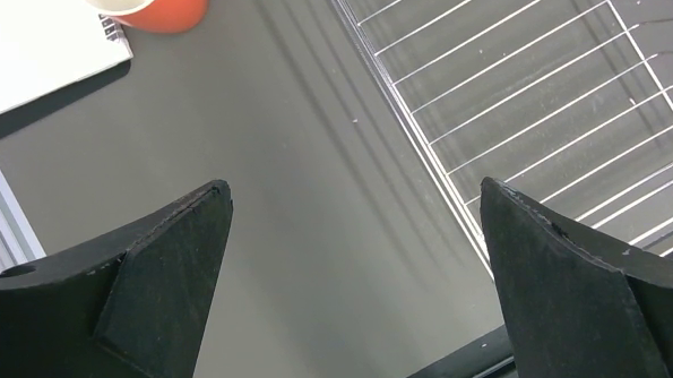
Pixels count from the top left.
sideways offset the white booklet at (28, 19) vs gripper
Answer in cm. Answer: Looks like 30.3 centimeters left.
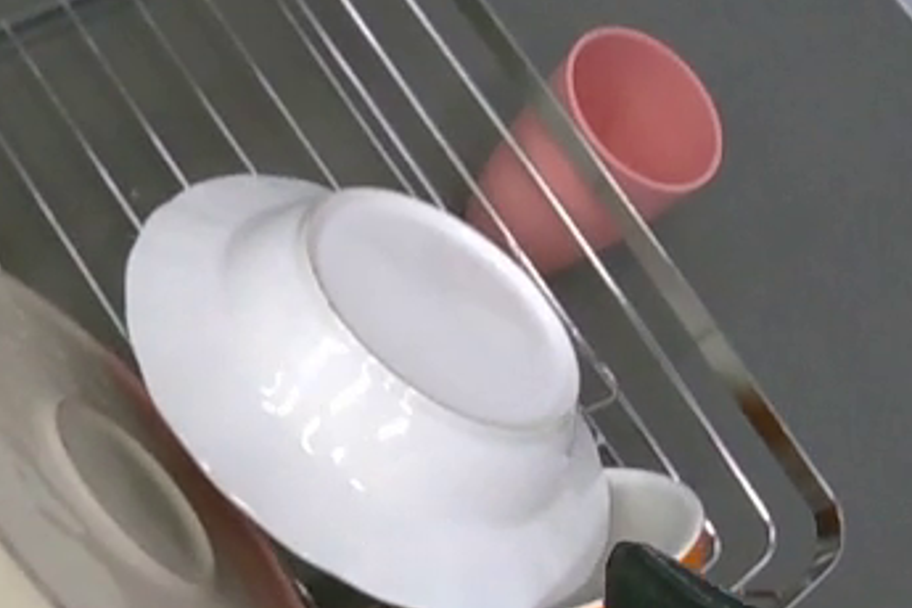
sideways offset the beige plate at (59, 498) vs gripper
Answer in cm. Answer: Looks like 6.1 centimeters left.
